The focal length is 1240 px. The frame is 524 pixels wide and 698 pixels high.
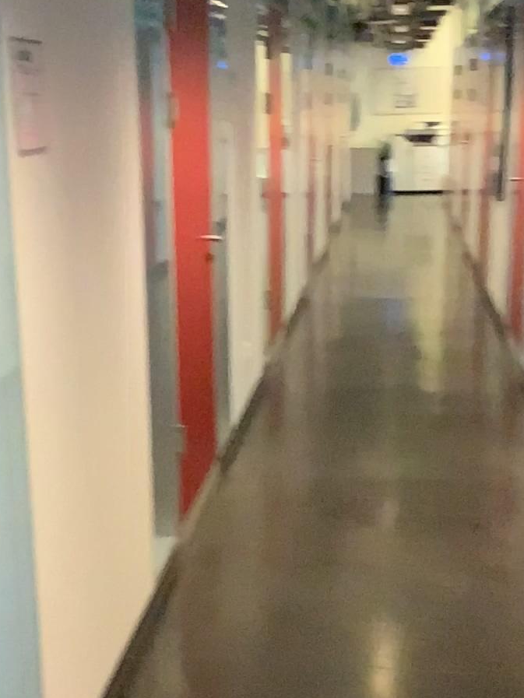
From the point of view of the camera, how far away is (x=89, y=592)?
10.7 feet

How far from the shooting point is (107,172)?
3.25 m

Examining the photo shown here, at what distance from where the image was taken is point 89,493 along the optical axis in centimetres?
327

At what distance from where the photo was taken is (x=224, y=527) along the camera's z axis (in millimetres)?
4731

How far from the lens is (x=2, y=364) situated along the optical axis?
2371mm

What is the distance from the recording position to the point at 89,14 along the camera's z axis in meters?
3.13

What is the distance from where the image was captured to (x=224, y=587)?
13.6 ft

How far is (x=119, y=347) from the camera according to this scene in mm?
3269

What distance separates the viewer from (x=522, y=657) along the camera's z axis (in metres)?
3.59
